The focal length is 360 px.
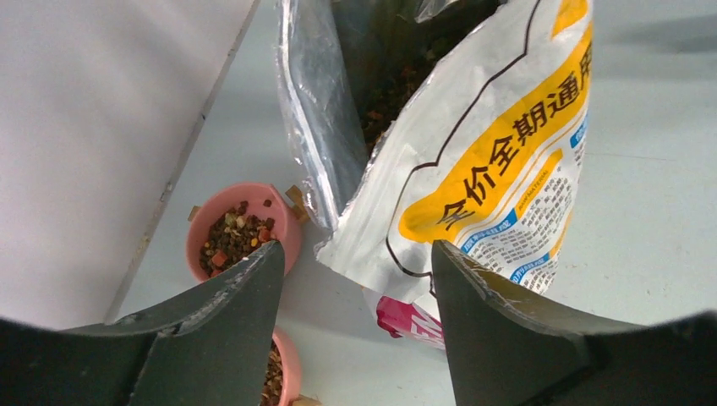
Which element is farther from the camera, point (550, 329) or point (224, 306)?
point (224, 306)

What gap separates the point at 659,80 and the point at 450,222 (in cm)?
42.1

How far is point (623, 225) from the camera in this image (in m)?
0.356

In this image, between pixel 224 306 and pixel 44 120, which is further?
pixel 44 120

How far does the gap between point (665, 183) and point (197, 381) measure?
0.451 metres

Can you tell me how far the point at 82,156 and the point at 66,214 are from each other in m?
0.071

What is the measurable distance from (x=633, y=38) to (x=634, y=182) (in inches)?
7.91

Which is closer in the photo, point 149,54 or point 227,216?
point 227,216

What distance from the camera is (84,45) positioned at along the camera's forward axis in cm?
42.1

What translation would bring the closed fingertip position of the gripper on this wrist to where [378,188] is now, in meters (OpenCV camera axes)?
(0.007, -0.024, -0.029)

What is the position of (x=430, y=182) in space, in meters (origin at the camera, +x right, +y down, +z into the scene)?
(0.027, -0.008, 0.140)

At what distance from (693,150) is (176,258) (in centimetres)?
60.7

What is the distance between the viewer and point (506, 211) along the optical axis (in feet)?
0.572

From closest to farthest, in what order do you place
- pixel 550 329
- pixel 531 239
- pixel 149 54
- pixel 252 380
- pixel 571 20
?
pixel 550 329, pixel 252 380, pixel 571 20, pixel 531 239, pixel 149 54

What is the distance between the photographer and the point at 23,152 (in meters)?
0.376

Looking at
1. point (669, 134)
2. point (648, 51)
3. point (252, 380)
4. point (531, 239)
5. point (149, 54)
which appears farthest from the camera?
point (149, 54)

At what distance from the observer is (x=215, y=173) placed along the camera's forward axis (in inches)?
20.53

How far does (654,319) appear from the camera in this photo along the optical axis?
317 millimetres

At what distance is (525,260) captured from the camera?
0.206 meters

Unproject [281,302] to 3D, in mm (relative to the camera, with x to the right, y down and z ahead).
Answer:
(-91, 112, 412)

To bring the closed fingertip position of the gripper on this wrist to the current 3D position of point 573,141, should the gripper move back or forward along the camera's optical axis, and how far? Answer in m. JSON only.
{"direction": "forward", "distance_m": 0.027}

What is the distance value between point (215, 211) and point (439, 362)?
0.302 meters

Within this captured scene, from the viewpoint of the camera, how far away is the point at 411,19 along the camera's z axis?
278mm

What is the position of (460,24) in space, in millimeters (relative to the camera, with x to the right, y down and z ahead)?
(82, -147, 297)

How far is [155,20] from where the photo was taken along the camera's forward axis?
506 millimetres

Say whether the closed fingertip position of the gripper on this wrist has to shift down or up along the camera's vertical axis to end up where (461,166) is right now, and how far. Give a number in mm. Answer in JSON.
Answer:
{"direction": "up", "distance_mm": 34}

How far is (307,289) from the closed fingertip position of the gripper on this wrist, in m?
0.280
